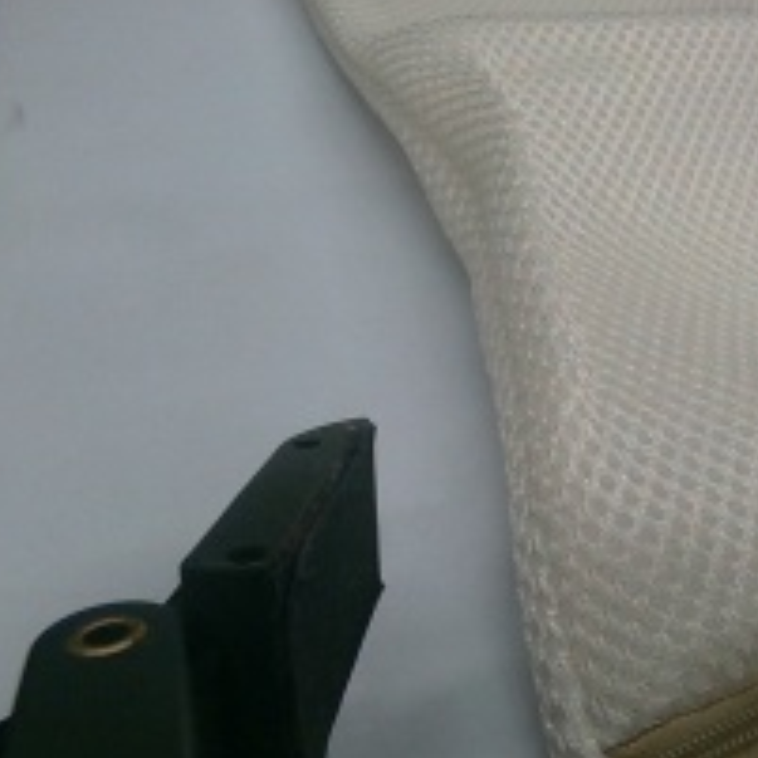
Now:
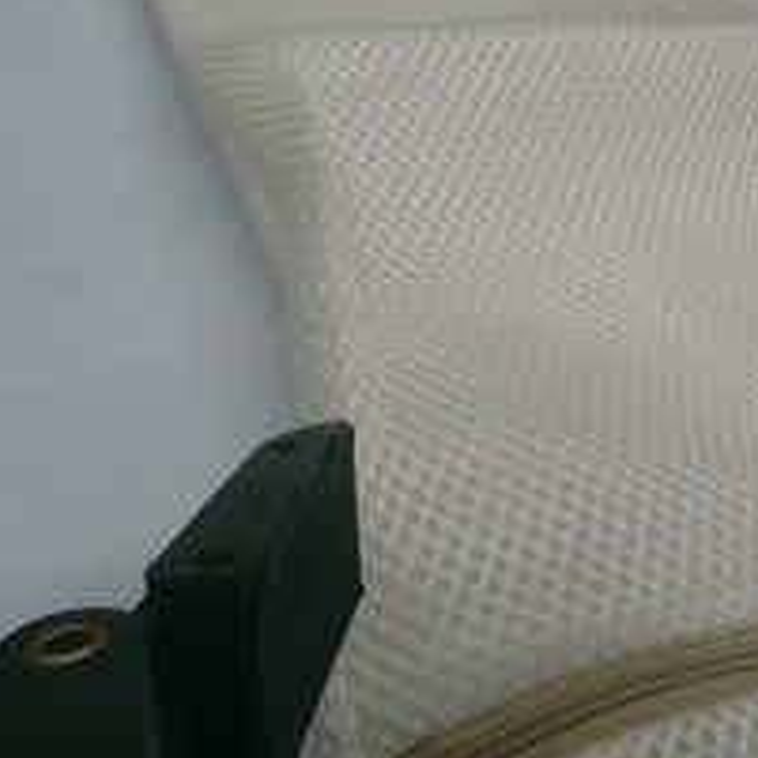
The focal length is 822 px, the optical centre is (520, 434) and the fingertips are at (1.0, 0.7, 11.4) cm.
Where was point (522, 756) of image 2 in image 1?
out of view
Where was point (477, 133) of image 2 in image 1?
[653, 118]
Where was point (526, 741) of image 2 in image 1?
out of view
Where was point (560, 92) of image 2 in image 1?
[733, 80]
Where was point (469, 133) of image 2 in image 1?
[646, 118]
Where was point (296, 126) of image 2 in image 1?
[478, 108]
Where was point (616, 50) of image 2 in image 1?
out of view
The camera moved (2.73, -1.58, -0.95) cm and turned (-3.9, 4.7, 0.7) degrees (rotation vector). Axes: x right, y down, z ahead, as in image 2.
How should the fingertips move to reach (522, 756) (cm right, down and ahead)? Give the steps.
In image 1: out of view, so can't triangulate
Depth ≈ 12.4 cm
Right of the camera = (x - centre x) × depth / focal length = (522 - 520) × 12.4 / 822 = 0.0 cm
Down from the camera = (y - centre y) × depth / focal length = (756 - 434) × 12.4 / 822 = 4.9 cm
From the fingertips = (right, down, depth) - fingertips = (0.0, 4.9, 12.4) - (1.0, 0.7, 11.4) = (-1.0, 4.2, 1.0) cm
Between the fingers? no
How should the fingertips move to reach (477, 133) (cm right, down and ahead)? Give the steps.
In image 1: (653, 118)
Lens distortion: small
With the camera's turn undone = (653, 118) rotated by (3.9, -4.7, -0.7) degrees = (583, 54)
Disparity in x = 583 - 477 = 106 px
Pixels from centre = 583 - 520 = 63 px
Depth = (focal length × move right - pixels from centre × move ahead) / disparity = (822 × 2.73 - 63 × (-0.95)) / 106 = (2244.06 - (-59.85)) / 106 = 2303.91 / 106 = 21.7 cm
Right of the camera = (x - centre x) × depth / focal length = (477 - 520) × 21.7 / 822 = -1.1 cm
Down from the camera = (y - centre y) × depth / focal length = (133 - 434) × 21.7 / 822 = -7.9 cm
From the fingertips = (right, down, depth) - fingertips = (-1.1, -7.9, 21.7) - (1.0, 0.7, 11.4) = (-2.1, -8.6, 10.3) cm
Between the fingers? no
